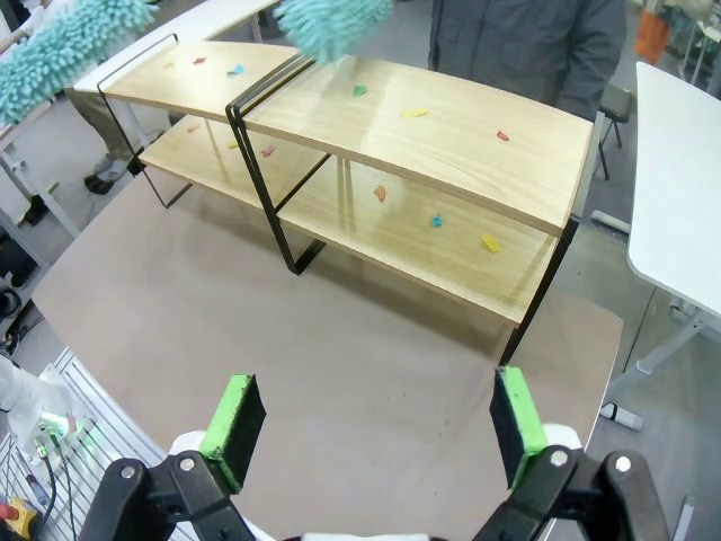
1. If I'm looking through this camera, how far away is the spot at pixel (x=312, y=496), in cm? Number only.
53.0
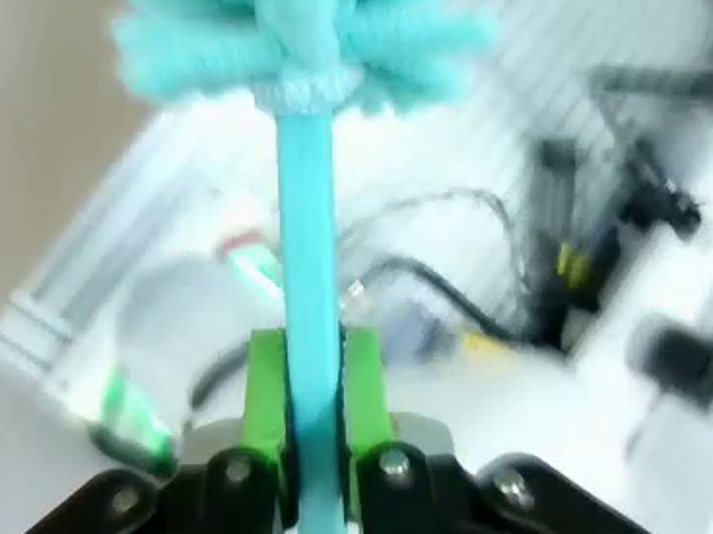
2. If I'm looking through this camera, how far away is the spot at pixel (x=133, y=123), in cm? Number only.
40.2
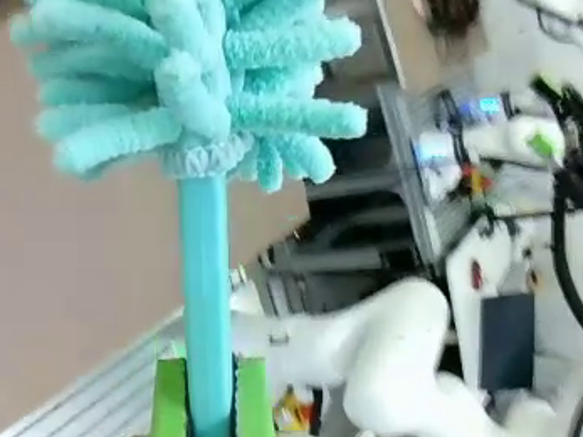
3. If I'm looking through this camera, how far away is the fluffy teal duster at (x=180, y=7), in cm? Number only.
9.5
